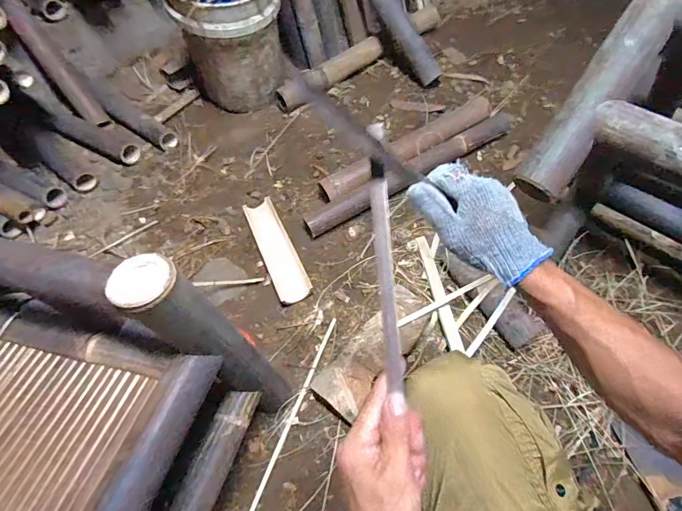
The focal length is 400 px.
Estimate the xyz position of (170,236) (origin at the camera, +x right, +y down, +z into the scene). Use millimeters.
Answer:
(-449, -51, 1141)

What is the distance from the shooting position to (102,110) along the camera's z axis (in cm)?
138.4

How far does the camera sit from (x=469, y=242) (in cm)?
36.8

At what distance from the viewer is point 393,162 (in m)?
1.218

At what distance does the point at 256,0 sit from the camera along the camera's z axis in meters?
1.089

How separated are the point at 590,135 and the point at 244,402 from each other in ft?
2.195

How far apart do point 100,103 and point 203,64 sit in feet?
1.311

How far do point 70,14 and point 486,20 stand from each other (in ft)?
4.841

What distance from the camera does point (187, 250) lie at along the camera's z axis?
1.093 m

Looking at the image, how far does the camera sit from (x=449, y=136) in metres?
1.124

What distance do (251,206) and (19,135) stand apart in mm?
743

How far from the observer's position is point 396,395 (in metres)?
0.331

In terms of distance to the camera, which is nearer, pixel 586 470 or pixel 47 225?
pixel 586 470

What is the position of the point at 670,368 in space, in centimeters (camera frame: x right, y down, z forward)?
(29.2, 10.0, 32.7)

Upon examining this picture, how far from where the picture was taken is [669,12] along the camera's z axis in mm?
485

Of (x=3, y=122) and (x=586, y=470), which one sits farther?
(x=3, y=122)

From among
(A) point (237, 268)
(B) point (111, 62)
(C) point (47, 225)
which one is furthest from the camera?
(B) point (111, 62)

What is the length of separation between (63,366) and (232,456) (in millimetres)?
277

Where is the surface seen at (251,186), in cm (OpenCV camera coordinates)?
(-25.7, -20.3, 122.1)

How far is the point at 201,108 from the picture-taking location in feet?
4.543

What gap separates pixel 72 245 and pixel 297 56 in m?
0.911

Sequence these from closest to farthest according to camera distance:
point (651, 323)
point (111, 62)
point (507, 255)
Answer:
point (507, 255) → point (651, 323) → point (111, 62)

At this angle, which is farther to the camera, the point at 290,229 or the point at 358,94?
the point at 358,94
